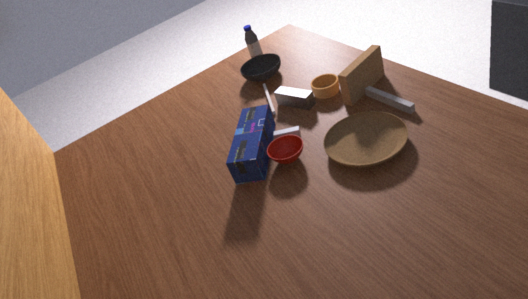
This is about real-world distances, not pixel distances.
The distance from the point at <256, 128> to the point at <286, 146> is 10 cm.
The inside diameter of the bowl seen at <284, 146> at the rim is 10 cm.
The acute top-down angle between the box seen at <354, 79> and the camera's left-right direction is 45 degrees.
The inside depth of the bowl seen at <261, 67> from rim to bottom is 4 cm.
